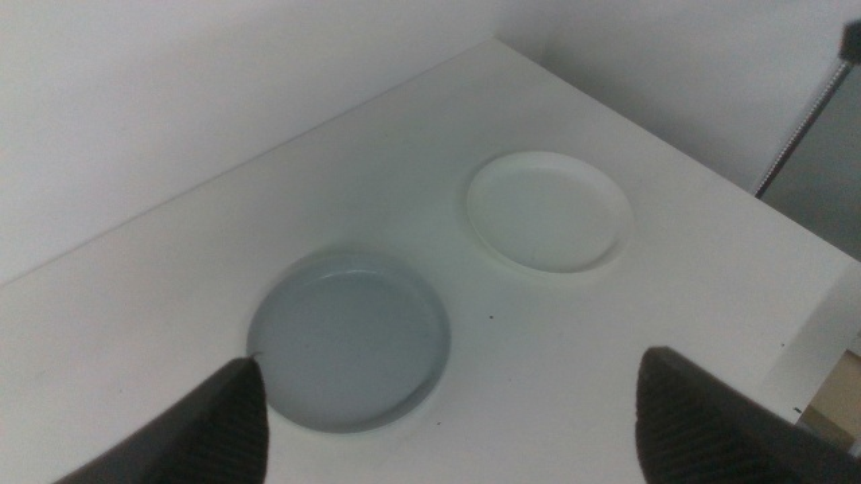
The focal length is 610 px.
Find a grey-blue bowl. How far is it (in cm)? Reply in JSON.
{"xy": [349, 335], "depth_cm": 60.3}
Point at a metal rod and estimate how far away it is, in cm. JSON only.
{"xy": [807, 121], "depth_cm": 77.0}
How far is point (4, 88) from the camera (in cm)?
50.1
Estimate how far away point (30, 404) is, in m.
0.542
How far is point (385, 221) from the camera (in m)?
0.700
